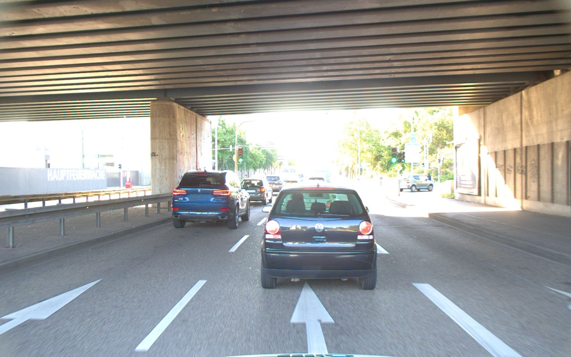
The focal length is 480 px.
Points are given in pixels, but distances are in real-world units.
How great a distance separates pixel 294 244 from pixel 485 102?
74.6 ft

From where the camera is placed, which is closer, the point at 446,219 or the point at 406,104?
the point at 446,219

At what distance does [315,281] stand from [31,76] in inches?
633

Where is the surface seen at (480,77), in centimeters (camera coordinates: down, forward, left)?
(-388, 1996, -792)

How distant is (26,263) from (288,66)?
436 inches

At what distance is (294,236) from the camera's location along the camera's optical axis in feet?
19.9

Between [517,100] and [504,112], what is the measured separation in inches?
54.3

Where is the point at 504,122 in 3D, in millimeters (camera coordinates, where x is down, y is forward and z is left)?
(-2223, 21135, -9436)

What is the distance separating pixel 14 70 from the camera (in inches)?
660

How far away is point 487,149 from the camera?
23.3 meters

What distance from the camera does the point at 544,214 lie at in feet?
55.0

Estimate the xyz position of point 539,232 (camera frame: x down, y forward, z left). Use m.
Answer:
(1.36, 12.08, -6.26)

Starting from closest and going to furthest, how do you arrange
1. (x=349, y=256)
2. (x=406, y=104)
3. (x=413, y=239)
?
(x=349, y=256) < (x=413, y=239) < (x=406, y=104)

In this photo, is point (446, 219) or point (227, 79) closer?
point (446, 219)

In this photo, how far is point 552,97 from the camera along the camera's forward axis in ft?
55.1

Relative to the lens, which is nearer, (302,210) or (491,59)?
(302,210)

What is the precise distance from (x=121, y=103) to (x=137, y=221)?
11.0 m

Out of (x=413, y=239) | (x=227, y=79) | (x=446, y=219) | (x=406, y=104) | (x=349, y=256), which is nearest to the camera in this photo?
(x=349, y=256)

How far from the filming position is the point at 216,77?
18.5 meters

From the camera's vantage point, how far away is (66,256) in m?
9.25

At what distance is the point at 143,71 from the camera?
17.1m

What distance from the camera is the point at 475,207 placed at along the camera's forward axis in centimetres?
2102

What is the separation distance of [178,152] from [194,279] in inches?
644
